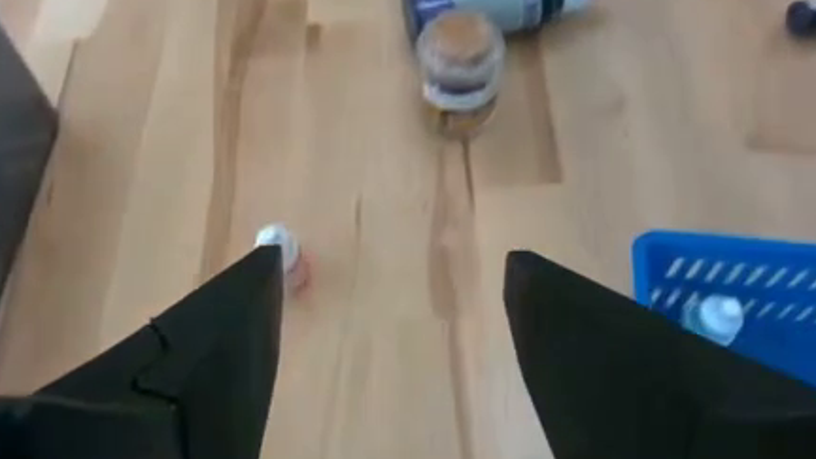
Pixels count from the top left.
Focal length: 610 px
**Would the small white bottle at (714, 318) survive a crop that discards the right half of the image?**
no

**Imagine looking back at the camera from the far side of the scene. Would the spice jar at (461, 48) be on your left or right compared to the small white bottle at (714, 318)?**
right

